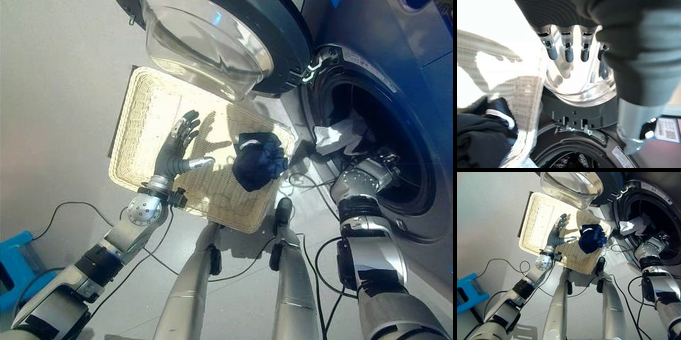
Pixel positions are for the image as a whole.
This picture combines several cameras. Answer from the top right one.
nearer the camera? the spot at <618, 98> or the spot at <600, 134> The spot at <618, 98>.
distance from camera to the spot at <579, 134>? About 38.7 centimeters.
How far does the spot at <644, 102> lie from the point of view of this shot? About 6.5 centimeters.
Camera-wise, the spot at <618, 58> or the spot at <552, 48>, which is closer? The spot at <618, 58>.
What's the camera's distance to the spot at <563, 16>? About 7.4 centimeters.
